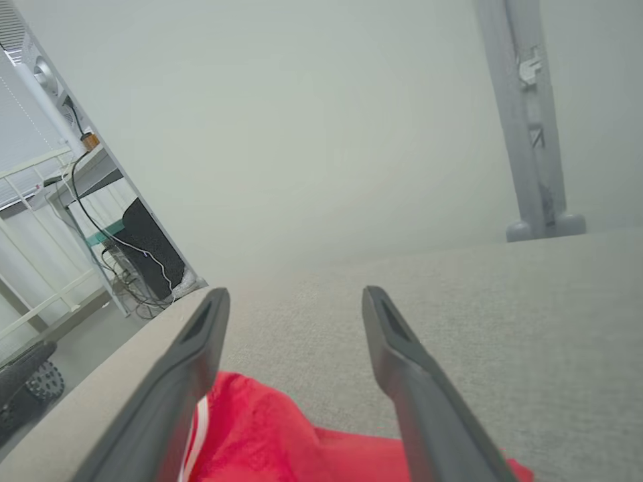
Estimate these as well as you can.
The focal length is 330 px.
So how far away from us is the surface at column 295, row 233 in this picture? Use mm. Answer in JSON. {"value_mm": 862}
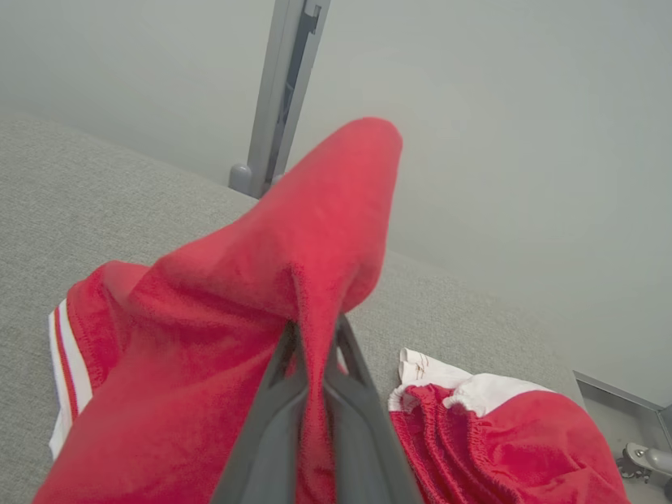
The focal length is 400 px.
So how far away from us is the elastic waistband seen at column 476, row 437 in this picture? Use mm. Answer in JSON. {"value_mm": 234}
